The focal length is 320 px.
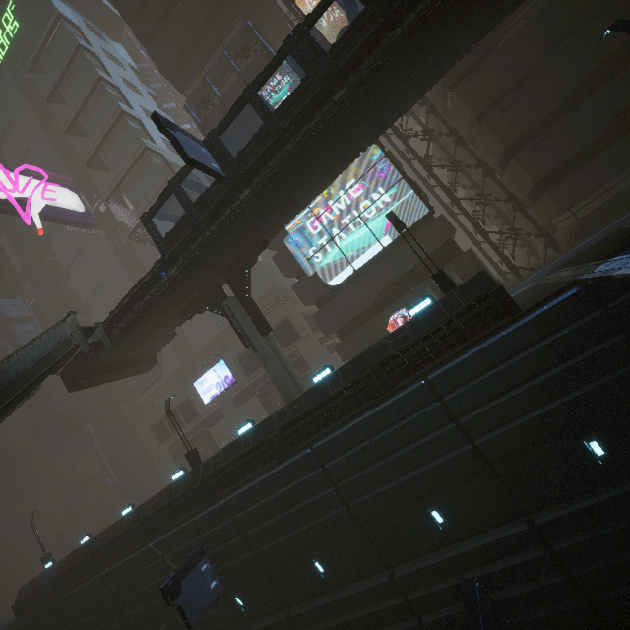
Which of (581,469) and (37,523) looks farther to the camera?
(37,523)

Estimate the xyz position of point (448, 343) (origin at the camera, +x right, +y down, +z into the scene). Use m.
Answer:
(5.18, 1.09, 12.23)

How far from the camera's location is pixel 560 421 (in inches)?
416

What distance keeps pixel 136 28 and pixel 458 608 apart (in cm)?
4857

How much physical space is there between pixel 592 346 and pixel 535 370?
1.81 meters

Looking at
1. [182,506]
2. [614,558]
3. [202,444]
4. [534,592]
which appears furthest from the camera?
[202,444]

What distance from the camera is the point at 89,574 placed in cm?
2131

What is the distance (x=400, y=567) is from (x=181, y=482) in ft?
40.9

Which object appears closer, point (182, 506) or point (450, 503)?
point (450, 503)

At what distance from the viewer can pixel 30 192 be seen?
1383 inches

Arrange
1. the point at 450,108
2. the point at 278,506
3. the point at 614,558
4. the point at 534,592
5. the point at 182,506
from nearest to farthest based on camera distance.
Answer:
the point at 614,558 < the point at 534,592 < the point at 278,506 < the point at 182,506 < the point at 450,108

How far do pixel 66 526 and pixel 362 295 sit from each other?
54.2 metres

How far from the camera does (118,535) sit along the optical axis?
20.1 m

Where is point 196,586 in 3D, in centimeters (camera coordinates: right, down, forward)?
(-565, 1291, 1499)

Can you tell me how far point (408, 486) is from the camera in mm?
12570

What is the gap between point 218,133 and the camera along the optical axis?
1570 cm

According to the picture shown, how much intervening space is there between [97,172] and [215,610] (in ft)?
152

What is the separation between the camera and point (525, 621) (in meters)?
11.3

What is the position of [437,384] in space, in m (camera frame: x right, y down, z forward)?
(4.65, 2.63, 11.95)

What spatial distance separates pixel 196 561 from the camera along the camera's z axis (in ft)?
51.3

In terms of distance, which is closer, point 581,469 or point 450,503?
point 581,469

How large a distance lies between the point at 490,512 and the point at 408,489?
297 cm

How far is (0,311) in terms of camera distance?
141ft
